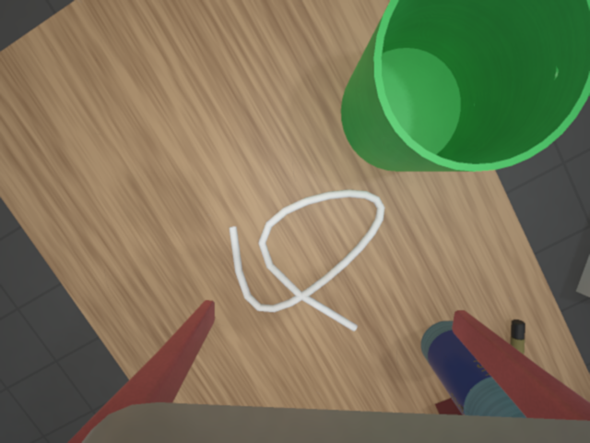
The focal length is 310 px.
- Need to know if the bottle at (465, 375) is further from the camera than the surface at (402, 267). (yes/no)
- No.
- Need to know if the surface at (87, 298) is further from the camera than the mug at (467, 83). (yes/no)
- Yes.
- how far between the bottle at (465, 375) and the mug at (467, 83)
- 19.4 cm.
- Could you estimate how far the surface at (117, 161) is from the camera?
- 24.2 cm.
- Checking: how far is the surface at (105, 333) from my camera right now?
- 26.5 cm.
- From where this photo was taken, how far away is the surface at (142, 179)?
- 24.4 cm.
